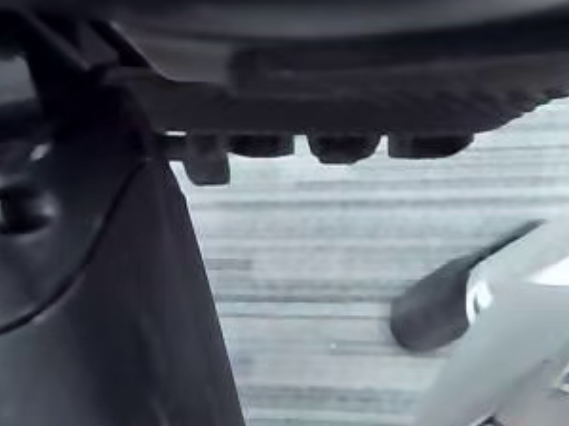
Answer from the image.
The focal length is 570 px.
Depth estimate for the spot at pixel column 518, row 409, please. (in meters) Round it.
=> 0.16 m
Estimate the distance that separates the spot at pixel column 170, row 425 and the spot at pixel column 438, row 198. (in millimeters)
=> 594 mm
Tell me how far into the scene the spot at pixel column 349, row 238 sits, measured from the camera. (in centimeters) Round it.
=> 63 cm
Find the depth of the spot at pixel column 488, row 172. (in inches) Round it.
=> 25 in
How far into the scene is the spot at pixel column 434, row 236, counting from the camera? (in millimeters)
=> 619 mm
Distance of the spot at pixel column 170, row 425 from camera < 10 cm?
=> yep
